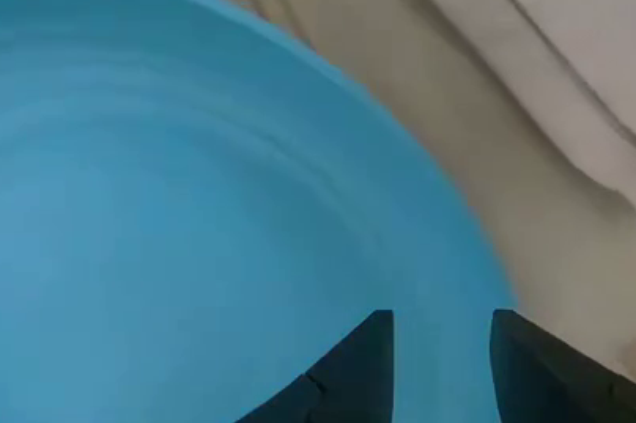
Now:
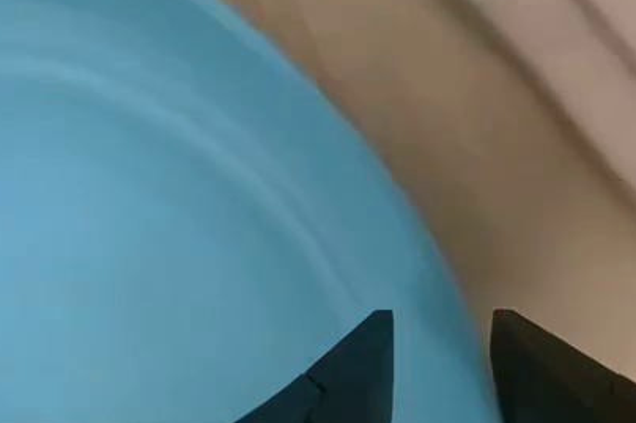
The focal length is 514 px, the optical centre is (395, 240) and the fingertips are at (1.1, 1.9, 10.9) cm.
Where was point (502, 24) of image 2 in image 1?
[461, 23]
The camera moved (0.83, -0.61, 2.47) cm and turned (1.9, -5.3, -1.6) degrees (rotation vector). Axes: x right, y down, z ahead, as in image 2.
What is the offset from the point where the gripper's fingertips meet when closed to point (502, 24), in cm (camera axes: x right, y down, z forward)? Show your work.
In image 1: (461, 23)
Lens distortion: small
Without the rotation = (461, 23) rotated by (-1.9, 5.3, 1.6) degrees = (515, 42)
Shift in y = 42 - 24 = 18 px
Pixels from centre = 42 - 240 = -198 px
Depth = (focal length * move down - pixels from centre * move ahead) / shift = (514 * (-0.61) - (-198) * 2.47) / 18 = (-313.54 - (-489.06)) / 18 = 175.52 / 18 = 9.8 cm
Right of the camera = (x - centre x) * depth / focal length = (502 - 395) * 9.8 / 514 = 2.0 cm
Down from the camera = (y - centre y) * depth / focal length = (24 - 240) * 9.8 / 514 = -4.1 cm
From the fingertips = (right, down, depth) - fingertips = (2.0, -4.1, 9.8) - (1.1, 1.9, 10.9) = (0.9, -6.0, -1.1) cm
Would closing now pinch that exact spot? no
